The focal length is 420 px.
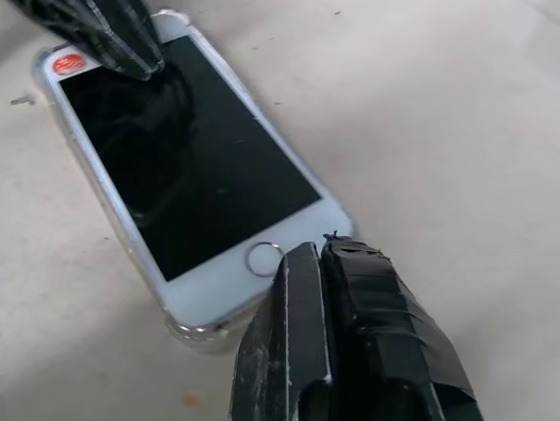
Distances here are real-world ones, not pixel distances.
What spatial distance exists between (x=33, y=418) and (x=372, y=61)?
6.43 inches

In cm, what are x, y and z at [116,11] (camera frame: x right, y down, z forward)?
(-5.4, -6.6, 14.1)

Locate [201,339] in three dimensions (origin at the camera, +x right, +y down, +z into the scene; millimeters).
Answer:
(-21, 35, 113)

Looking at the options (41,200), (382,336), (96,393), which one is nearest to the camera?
(382,336)

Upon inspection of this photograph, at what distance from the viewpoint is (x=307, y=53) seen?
0.561 feet

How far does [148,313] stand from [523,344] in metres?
0.106

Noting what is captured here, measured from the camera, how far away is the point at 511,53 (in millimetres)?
175

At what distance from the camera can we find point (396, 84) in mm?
163

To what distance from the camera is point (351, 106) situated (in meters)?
0.158

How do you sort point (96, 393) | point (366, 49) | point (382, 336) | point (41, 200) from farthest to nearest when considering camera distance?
1. point (366, 49)
2. point (41, 200)
3. point (96, 393)
4. point (382, 336)

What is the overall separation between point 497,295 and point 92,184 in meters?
0.131

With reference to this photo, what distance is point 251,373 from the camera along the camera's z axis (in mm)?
62

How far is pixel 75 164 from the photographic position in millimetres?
139

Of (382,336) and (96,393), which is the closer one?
(382,336)

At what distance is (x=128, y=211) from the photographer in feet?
0.425

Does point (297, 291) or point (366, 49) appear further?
point (366, 49)

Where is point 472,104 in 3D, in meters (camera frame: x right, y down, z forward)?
(0.073, -0.040, 0.160)

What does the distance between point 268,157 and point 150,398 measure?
80 mm

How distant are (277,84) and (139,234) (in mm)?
77

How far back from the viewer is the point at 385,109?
157 millimetres

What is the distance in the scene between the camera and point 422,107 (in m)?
0.158

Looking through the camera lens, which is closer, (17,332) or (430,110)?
(17,332)

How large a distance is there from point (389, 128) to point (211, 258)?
8.0 centimetres
